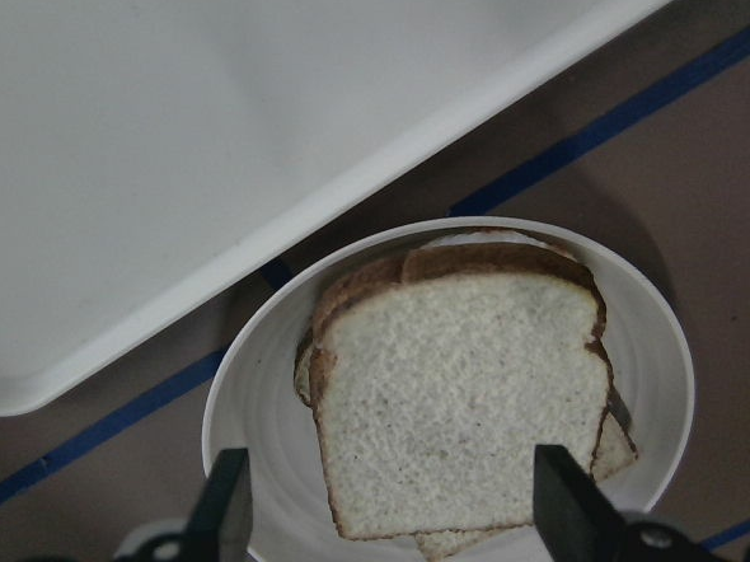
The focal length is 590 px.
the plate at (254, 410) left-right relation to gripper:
left
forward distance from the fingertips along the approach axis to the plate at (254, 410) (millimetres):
82
